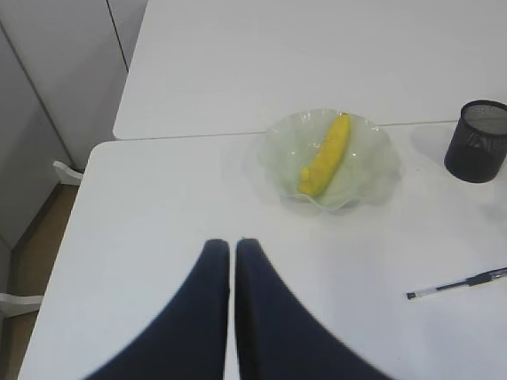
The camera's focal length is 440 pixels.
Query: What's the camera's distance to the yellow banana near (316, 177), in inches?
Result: 26 inches.
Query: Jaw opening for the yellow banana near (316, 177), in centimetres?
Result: 4 centimetres.
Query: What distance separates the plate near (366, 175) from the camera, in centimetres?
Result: 71 centimetres.
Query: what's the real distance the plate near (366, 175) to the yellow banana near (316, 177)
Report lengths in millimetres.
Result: 97 millimetres.
